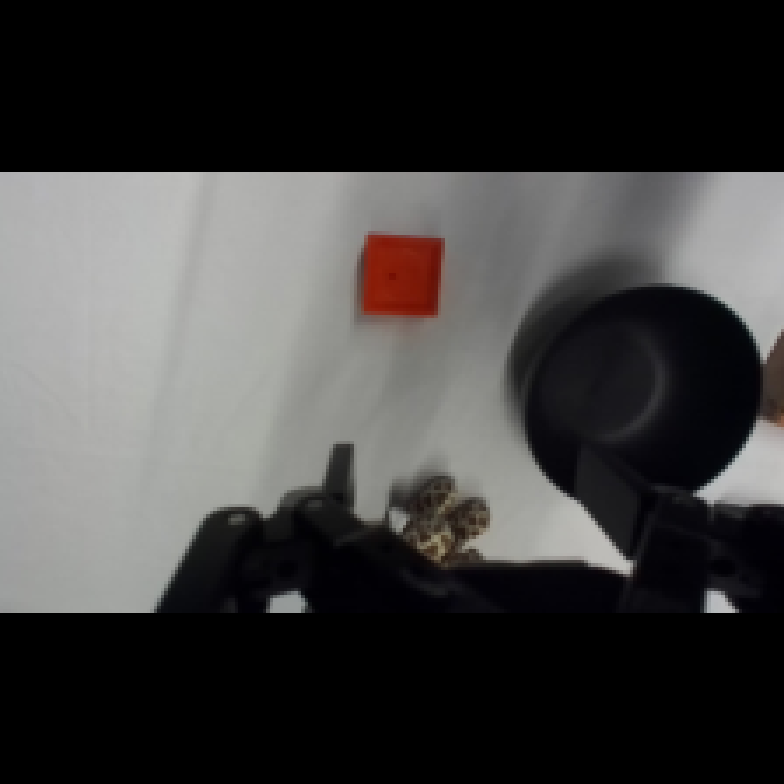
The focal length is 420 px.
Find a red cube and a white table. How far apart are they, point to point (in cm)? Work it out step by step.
Red cube: pixel (400, 274), depth ≈ 30.5 cm
White table: pixel (159, 351), depth ≈ 36.7 cm
Offset across the image ≈ 21.4 cm
Depth offset = 36.7 − 30.5 = 6.2 cm
Distance = √(offset across the image² + depth offset²) = √(21.4² + 6.2²) = 22.3 cm
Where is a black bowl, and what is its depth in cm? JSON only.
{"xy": [642, 386], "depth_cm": 37.1}
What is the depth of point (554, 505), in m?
0.406
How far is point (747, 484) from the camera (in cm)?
40.1
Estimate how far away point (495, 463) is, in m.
0.395
